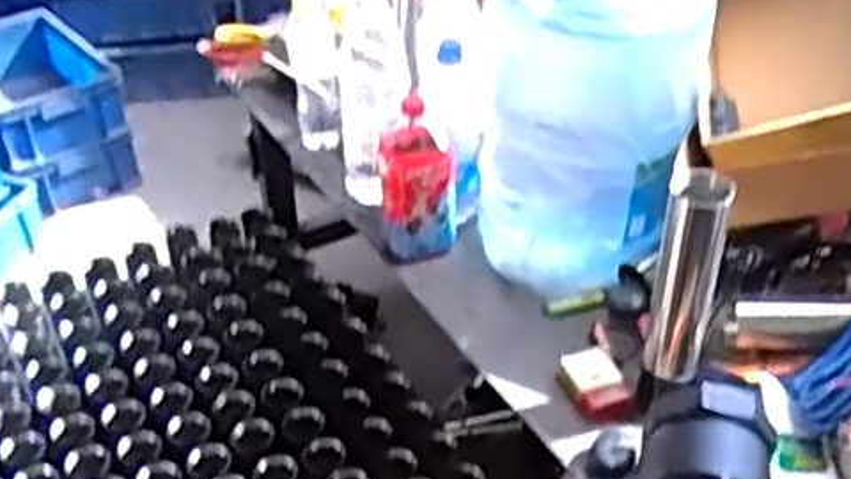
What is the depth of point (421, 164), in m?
1.39
